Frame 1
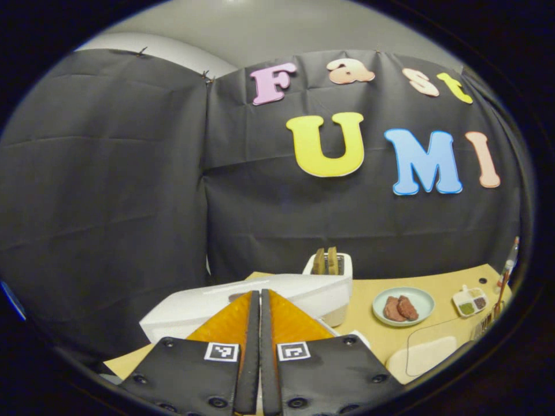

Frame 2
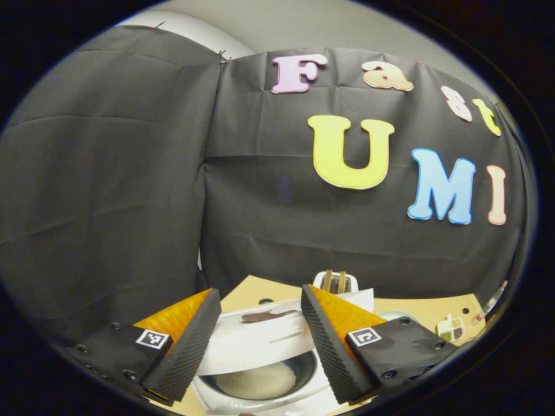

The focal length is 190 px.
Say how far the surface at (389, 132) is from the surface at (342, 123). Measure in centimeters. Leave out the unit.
20.1
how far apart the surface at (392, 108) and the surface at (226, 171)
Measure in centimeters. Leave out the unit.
84.9
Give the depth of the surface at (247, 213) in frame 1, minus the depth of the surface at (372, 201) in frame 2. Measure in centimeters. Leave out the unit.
26.8
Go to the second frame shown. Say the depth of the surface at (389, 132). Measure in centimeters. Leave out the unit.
57.9
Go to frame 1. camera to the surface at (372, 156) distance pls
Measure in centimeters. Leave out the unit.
66.7
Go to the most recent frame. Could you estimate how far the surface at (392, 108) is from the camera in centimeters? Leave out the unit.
55.5
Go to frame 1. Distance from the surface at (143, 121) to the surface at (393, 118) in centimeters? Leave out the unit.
117.9
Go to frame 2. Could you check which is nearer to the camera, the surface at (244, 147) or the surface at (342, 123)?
surface at (342, 123)
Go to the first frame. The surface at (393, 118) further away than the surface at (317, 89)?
No
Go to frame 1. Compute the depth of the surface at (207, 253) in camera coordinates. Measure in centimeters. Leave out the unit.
105.3
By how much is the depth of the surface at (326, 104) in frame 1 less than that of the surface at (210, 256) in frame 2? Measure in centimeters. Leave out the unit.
23.5
